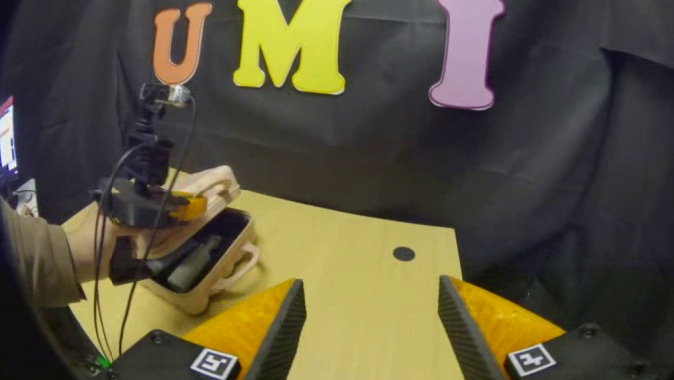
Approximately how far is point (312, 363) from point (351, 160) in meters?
0.587

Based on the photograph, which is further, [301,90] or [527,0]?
[301,90]

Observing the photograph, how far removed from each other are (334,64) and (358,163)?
30.4cm

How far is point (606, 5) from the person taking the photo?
1.664ft

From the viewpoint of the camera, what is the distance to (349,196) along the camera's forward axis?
3.060 ft

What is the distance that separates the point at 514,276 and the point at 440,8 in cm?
93.3

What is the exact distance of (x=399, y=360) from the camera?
49.5 centimetres

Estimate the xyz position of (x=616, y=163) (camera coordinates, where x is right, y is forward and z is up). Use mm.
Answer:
(752, 643, 68)

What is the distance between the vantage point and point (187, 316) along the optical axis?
21.68 inches

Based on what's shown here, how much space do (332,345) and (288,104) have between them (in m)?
0.680

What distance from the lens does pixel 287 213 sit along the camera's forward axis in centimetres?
94.2

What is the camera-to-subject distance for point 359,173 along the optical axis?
889mm

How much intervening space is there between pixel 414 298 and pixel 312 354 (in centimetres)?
25.9

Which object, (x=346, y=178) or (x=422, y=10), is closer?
(x=422, y=10)

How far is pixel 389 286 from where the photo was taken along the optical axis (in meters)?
0.681

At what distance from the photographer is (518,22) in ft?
1.979

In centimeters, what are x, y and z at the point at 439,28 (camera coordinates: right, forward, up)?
(23.8, 66.3, 43.5)

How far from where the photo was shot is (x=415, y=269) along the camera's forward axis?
73.5cm

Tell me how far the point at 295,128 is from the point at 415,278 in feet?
1.770

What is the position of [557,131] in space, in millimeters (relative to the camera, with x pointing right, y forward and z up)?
(567, 696, 166)
